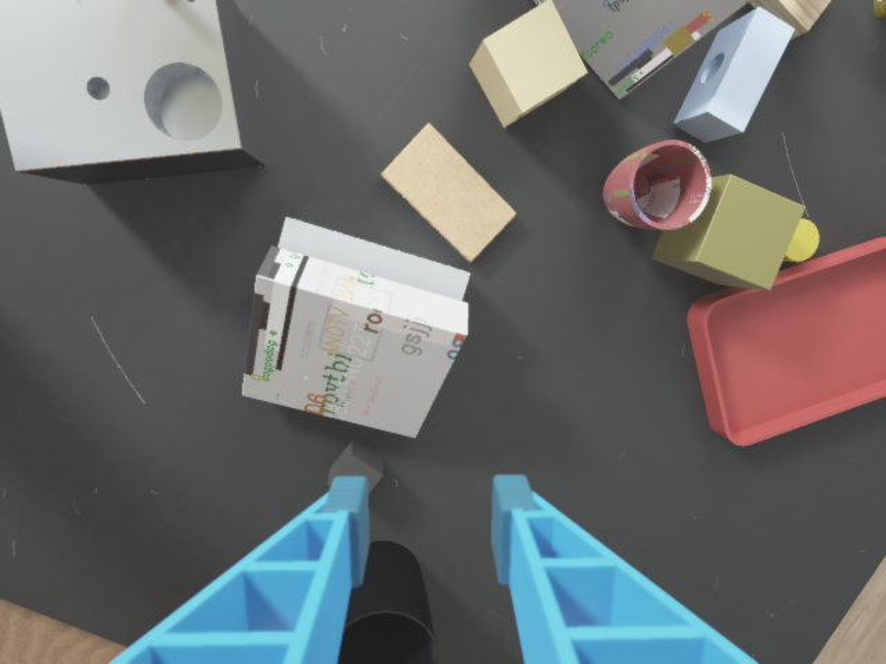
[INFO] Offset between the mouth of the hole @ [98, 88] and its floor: 11 millimeters
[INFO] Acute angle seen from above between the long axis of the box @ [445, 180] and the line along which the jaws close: 44°
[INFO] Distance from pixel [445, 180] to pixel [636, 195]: 141 millimeters
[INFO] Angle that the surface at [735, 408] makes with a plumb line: 90°
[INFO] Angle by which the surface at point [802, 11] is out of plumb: 89°
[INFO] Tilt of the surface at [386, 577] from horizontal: 89°
